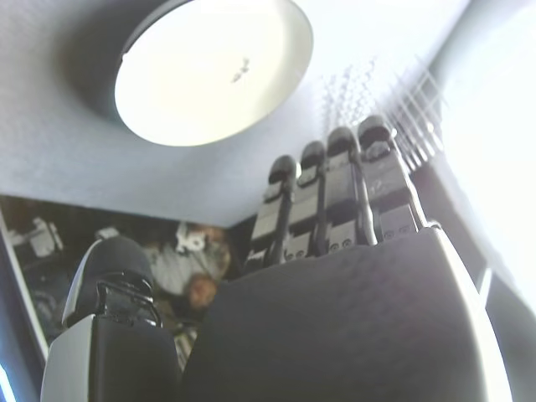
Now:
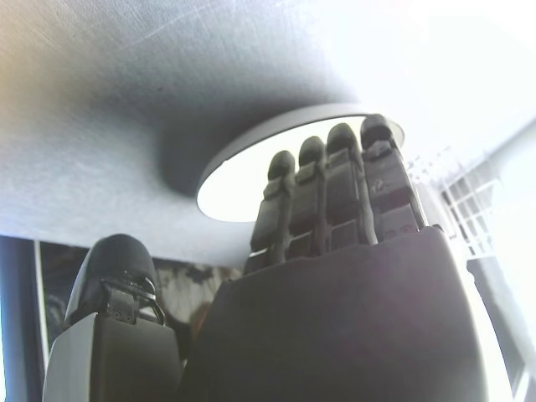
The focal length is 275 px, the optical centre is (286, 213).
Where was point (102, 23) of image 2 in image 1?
out of view
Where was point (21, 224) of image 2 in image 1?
out of view
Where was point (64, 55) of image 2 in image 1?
out of view
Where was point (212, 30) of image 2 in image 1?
out of view
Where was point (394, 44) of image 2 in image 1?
out of view
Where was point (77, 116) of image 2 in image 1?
out of view
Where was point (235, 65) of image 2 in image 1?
out of view
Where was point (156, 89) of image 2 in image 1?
out of view
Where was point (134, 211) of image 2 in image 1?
[71, 149]
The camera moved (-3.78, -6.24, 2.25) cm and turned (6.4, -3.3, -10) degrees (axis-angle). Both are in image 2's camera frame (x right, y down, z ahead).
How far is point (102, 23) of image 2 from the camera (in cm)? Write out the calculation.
Match in image 1: out of view, so can't triangulate
Depth by eye ≈ 10.2 cm
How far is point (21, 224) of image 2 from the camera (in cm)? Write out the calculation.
Match in image 1: out of view, so can't triangulate
Depth by eye ≈ 21.5 cm
